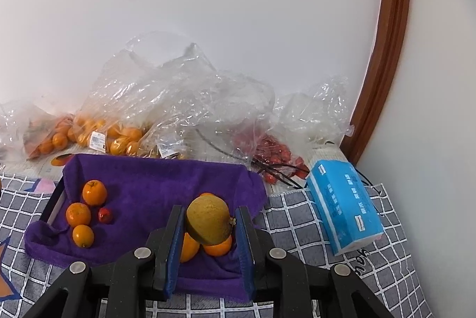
Should the camera pan left to bring the blue tissue pack to the centre of the shot?

No

To line the yellow-brown fruit at <209, 220> up vertically with the blue tissue pack in the picture, must the yellow-brown fruit at <209, 220> slide to the right?

Yes

If a grayscale depth render shows close things white and distant things black, which would be whiter, the blue tissue pack or the yellow-brown fruit at <209, 220>?

The yellow-brown fruit

If an outpainting tool extended the scene outward past the yellow-brown fruit at <209, 220>, away from the small red fruit at <105, 215>, which border would grow, right or left?

Right

